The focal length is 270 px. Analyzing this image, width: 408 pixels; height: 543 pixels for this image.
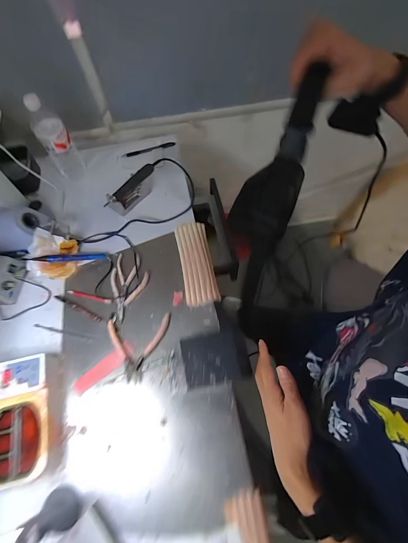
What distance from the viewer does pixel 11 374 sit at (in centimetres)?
47.8

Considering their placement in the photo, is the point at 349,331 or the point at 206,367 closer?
the point at 349,331

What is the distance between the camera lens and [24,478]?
0.425 metres

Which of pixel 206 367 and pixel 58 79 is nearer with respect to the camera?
pixel 206 367

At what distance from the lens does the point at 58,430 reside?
1.607 feet

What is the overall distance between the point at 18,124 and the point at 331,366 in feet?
3.464

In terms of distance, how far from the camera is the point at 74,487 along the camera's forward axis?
457 mm

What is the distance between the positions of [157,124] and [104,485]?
990 mm

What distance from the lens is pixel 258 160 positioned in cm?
121.7

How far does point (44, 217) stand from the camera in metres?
0.658

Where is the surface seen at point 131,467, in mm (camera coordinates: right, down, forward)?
(-126, 333, 469)

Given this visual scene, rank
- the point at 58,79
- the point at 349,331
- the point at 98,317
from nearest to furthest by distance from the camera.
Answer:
the point at 349,331
the point at 98,317
the point at 58,79

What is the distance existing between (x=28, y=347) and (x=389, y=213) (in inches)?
38.42

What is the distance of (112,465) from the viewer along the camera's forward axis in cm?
46.6

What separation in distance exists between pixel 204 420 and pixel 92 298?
33.9 centimetres

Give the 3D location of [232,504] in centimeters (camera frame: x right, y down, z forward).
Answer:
(4.4, 37.2, 44.7)

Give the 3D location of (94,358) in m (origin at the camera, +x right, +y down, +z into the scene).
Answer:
(-0.225, 0.177, 0.552)

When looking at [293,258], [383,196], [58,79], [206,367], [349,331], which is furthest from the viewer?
[58,79]

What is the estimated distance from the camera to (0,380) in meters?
0.472

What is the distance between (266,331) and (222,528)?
17.68 inches

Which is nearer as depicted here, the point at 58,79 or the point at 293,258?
the point at 293,258

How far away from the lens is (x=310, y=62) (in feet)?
0.990

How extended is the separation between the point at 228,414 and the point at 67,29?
98.8cm
